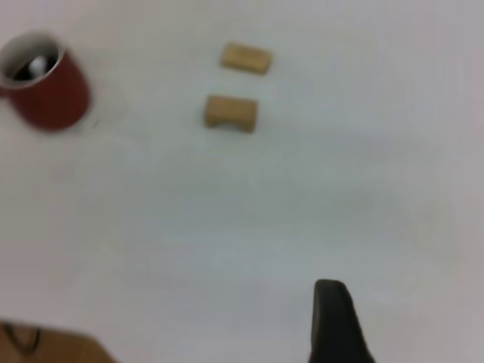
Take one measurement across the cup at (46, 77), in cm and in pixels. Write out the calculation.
Physical size ≈ 9.1 cm
Endpoints: (16, 108), (70, 54)
Size in pixels = √((70 − 16)² + (108 − 54)²) = 76 px
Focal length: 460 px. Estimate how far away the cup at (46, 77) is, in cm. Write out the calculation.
Depth = focal length × physical size ÷ size in pixels = 460 × 9.1 ÷ 76 = 55.1 cm
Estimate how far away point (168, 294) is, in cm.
48.0
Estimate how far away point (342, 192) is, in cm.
53.0
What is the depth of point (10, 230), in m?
0.517
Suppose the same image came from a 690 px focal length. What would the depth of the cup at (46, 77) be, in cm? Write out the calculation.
Depth = focal length × physical size ÷ size in pixels = 690 × 9.1 ÷ 76 = 82.6 cm
